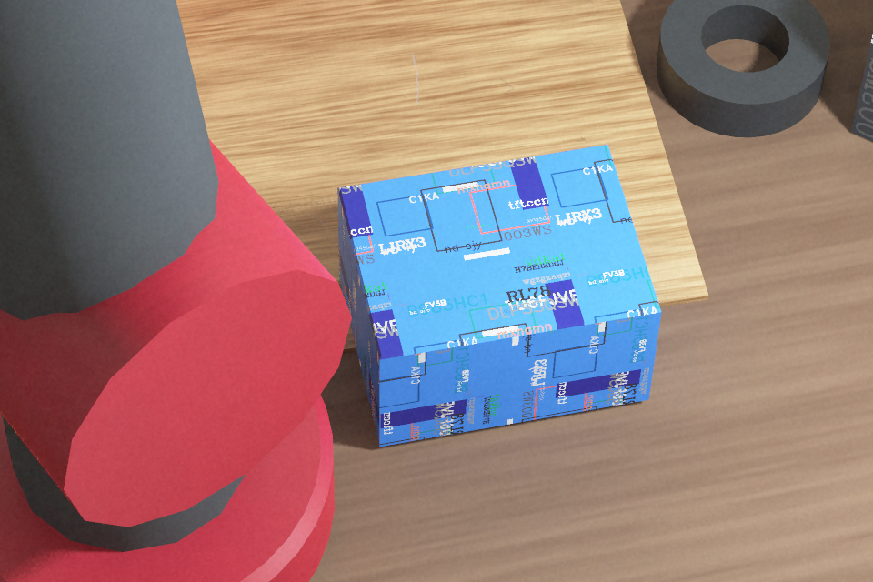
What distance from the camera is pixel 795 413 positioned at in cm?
92.7

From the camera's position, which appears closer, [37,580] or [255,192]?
[255,192]

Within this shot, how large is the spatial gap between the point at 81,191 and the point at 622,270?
24.8 cm

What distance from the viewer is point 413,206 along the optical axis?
0.905 meters

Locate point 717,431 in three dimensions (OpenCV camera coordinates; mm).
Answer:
(94, 47, 922)

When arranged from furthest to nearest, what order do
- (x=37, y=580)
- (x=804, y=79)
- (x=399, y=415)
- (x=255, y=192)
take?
1. (x=804, y=79)
2. (x=399, y=415)
3. (x=37, y=580)
4. (x=255, y=192)

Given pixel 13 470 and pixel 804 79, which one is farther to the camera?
pixel 804 79

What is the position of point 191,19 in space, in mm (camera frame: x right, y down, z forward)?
(-91, -101, 1020)

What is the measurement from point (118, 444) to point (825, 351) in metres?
0.289

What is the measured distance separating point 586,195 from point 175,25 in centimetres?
24.4

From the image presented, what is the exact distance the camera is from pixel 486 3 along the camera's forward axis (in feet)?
3.370

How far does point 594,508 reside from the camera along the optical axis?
0.904 m

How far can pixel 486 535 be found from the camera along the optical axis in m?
0.897

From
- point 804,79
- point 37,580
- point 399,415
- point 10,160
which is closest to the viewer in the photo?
point 10,160

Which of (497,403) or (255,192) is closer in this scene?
(255,192)

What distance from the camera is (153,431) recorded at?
762mm

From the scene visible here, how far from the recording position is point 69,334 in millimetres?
738

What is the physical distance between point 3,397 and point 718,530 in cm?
25.7

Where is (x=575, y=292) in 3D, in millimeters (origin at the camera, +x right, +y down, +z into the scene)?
(45, 0, 886)

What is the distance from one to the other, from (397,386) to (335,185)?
116mm

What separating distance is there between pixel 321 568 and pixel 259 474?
0.044 meters

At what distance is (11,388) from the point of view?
2.485 feet

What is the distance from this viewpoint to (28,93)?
0.656 meters
